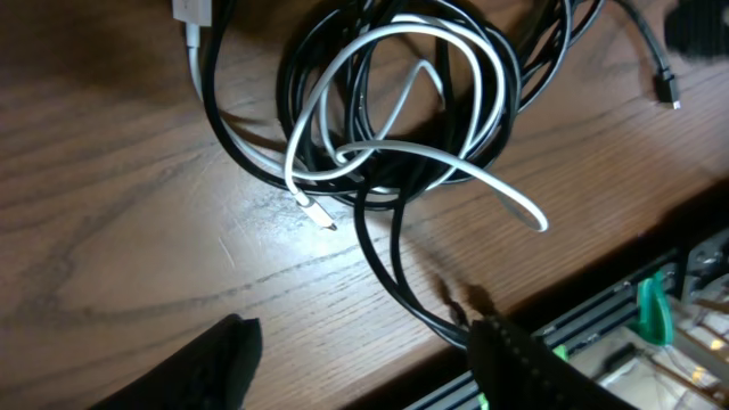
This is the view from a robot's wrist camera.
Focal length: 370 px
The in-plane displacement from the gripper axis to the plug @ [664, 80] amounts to 18.7 cm right and 4.2 cm up.
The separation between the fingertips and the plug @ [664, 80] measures 25.6 cm.
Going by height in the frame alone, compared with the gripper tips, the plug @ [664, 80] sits higher.
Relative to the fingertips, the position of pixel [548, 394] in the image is lower.
